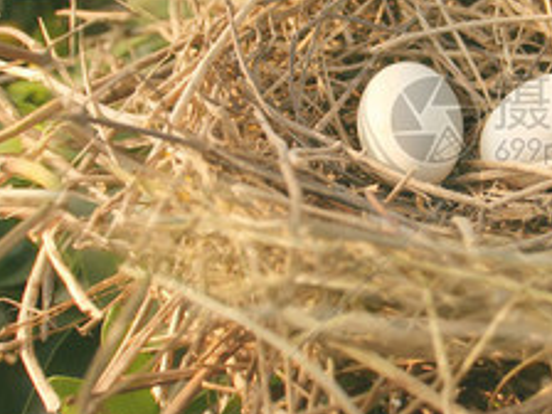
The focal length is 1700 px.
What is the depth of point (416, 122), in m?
0.413
